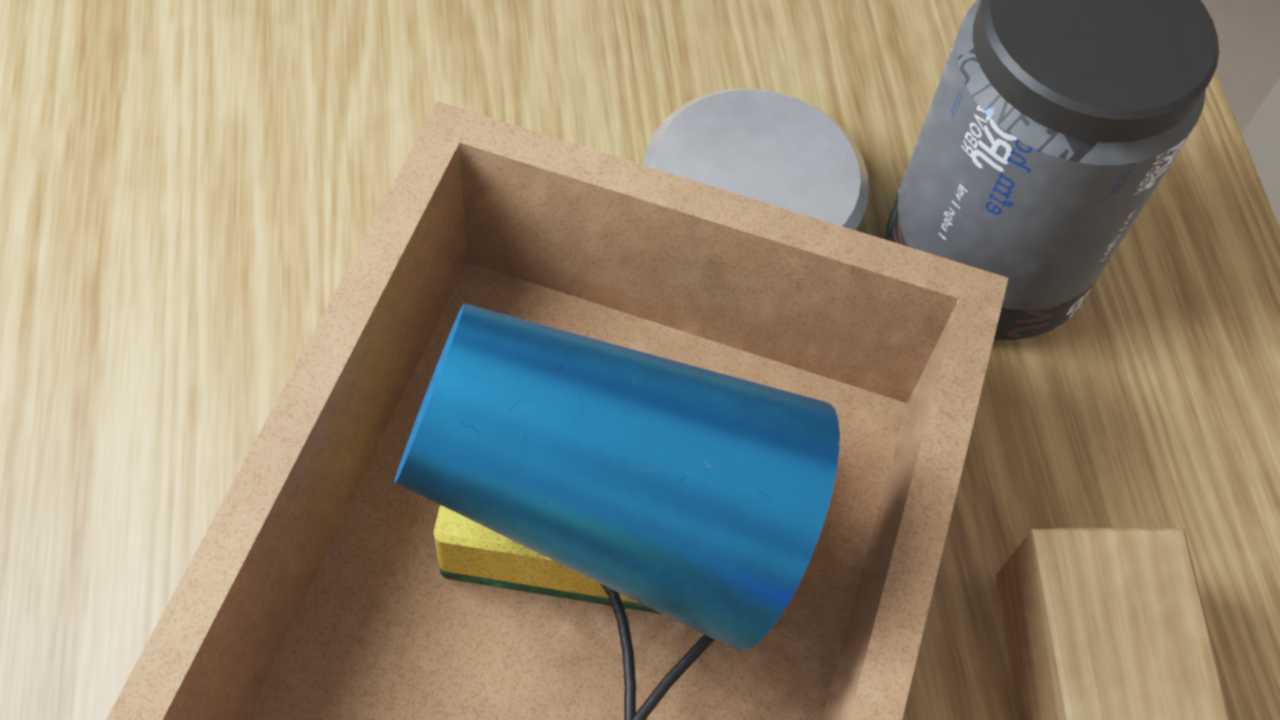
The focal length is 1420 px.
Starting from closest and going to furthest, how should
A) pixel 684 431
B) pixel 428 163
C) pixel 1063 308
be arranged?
pixel 684 431
pixel 428 163
pixel 1063 308

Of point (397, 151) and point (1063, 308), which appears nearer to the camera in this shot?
point (1063, 308)

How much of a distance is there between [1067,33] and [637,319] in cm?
18.2

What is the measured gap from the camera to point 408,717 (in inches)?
17.72

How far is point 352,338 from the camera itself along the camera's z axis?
435mm

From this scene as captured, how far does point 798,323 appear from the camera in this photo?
0.499m

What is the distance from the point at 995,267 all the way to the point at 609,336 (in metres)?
0.141

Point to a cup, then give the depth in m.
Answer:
[629,468], 0.373 m

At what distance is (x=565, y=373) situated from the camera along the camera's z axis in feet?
1.241

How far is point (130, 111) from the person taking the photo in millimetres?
565

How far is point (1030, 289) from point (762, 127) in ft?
0.384

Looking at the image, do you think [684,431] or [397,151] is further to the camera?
[397,151]

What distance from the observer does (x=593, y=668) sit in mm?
462

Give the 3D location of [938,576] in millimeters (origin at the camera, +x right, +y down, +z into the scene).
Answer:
(103, 75, 490)

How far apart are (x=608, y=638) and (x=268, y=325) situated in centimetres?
17.2

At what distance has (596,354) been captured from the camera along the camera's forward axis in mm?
387

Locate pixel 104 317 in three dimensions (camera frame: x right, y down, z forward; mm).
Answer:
(-196, -16, 518)

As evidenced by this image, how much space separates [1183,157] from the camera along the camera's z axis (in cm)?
59.1
